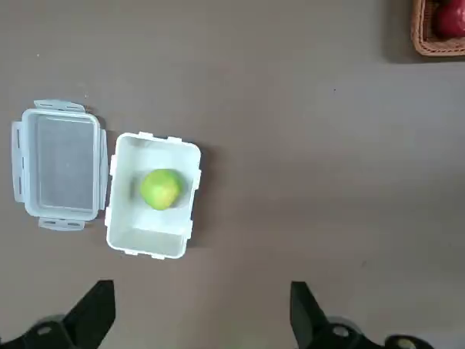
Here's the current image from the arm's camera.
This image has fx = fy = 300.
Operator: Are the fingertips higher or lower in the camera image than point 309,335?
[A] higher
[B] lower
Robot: A
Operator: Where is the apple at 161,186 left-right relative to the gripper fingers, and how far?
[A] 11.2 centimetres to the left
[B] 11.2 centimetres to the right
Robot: A
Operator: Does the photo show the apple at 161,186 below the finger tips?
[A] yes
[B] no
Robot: B
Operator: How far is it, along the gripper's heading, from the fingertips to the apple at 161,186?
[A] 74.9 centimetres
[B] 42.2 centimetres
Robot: B
